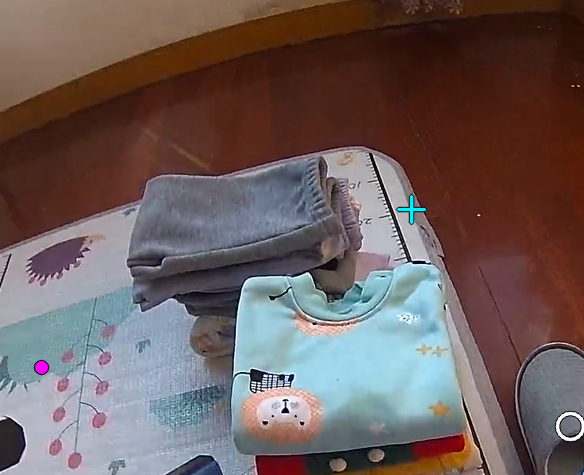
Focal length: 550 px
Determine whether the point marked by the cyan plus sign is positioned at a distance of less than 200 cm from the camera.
yes
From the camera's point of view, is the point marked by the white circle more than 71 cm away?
no
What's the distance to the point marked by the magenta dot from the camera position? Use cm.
77.3 cm
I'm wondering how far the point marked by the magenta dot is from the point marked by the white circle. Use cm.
73.4 cm
